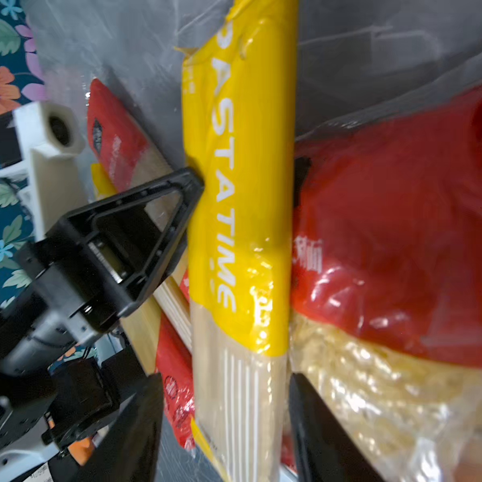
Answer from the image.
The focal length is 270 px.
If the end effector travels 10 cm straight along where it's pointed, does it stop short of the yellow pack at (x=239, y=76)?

No

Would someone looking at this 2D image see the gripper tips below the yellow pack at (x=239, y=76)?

Yes

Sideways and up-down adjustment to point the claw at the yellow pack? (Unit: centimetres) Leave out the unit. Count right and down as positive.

[0.7, -9.2]

